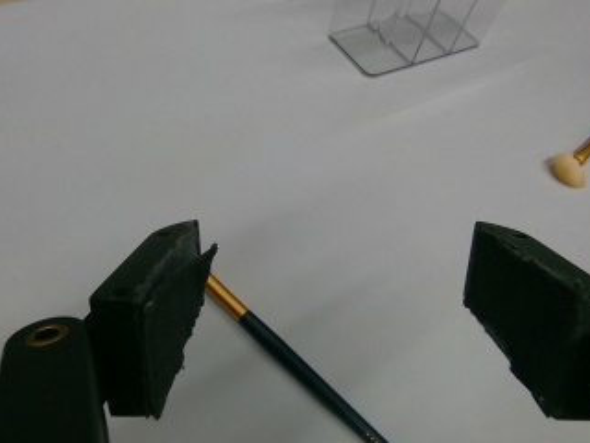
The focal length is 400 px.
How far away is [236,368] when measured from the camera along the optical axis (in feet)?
0.588

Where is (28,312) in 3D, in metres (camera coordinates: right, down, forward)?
(-0.120, 0.041, 0.180)

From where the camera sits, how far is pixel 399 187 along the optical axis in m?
0.247

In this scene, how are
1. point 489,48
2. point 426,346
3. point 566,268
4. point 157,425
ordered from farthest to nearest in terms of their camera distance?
1. point 489,48
2. point 426,346
3. point 157,425
4. point 566,268

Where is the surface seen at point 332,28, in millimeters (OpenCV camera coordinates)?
(30, -151, 313)

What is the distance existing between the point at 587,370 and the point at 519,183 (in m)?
0.221

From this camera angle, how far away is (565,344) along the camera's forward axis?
7.0cm

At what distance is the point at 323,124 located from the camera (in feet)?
0.878

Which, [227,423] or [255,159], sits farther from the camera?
[255,159]

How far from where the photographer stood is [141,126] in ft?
0.811

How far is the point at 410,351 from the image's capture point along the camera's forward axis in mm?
193

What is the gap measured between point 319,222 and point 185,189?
0.256 ft

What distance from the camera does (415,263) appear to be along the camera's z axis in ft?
0.721

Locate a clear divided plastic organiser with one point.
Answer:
(408, 30)

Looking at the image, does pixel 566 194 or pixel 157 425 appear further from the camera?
pixel 566 194

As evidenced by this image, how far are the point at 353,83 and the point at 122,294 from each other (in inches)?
10.32

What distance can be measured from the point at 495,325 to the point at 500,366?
0.424 feet

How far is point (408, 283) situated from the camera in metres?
0.213
